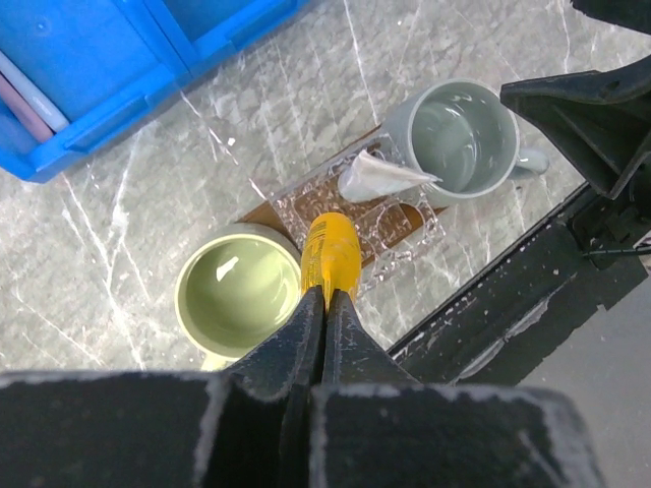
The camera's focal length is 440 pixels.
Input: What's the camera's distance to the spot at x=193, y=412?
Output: 3.3 cm
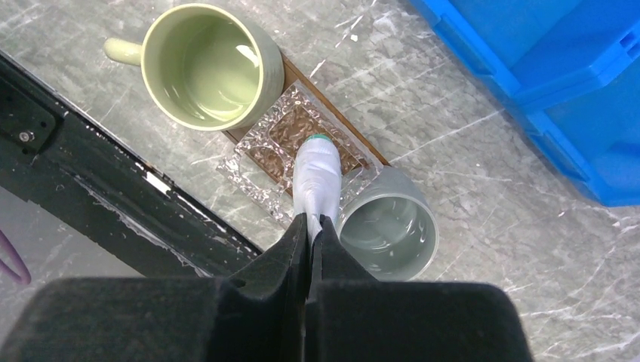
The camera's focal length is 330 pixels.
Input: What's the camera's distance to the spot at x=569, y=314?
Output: 44.4 cm
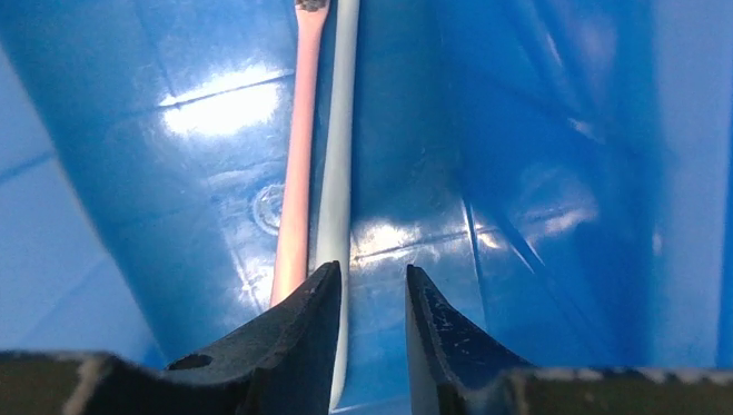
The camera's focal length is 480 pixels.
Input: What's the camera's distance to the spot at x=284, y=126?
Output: 15.6 cm
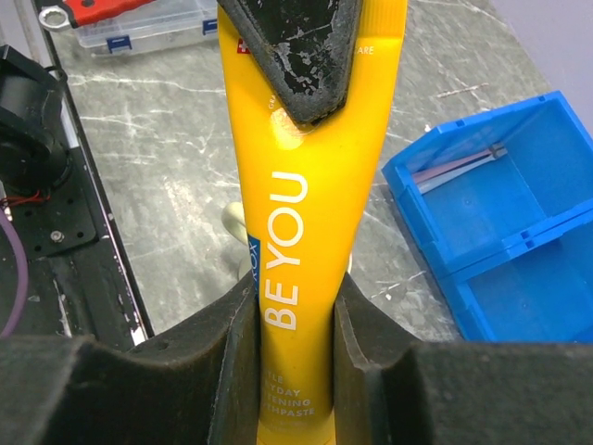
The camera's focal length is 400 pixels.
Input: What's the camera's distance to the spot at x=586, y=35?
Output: 58.9 cm
